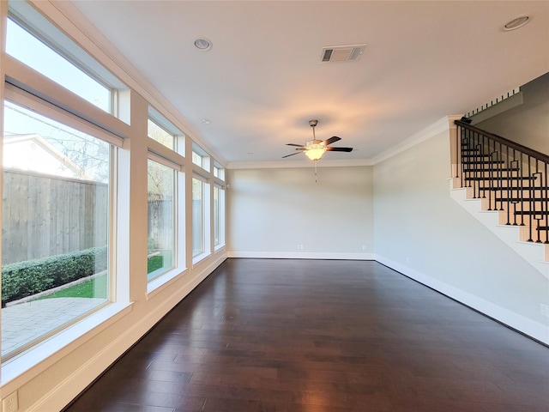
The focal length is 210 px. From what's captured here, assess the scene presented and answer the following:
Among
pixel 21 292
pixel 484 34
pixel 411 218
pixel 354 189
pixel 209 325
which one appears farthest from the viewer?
pixel 354 189

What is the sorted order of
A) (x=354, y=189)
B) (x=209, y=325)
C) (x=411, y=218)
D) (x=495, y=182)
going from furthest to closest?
1. (x=354, y=189)
2. (x=411, y=218)
3. (x=495, y=182)
4. (x=209, y=325)

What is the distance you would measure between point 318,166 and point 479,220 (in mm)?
3985

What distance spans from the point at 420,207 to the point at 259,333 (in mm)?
3822

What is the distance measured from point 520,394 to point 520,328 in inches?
52.5

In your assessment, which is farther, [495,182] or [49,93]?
[495,182]

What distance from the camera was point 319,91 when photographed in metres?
2.63

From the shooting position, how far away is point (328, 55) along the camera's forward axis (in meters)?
2.00

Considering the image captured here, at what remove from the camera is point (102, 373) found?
6.08ft

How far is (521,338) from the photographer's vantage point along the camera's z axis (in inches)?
95.1

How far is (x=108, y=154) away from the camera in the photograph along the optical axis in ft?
7.24

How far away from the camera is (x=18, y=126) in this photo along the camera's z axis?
56.1 inches

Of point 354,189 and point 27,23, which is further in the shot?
point 354,189

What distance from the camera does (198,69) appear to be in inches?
87.7

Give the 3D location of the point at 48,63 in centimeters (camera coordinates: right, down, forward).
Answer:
(-172, -109, 162)

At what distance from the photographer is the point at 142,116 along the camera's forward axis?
97.3 inches

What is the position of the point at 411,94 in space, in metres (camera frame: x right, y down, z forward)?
(1.76, -1.43, 2.75)

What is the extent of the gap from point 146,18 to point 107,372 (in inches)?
116

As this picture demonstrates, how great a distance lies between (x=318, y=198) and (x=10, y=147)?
5.89 m

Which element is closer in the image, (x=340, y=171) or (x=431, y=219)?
(x=431, y=219)

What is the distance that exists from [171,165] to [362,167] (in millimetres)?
5225

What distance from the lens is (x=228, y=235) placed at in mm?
6598

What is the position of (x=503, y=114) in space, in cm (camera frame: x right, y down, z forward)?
(413, -164, 384)
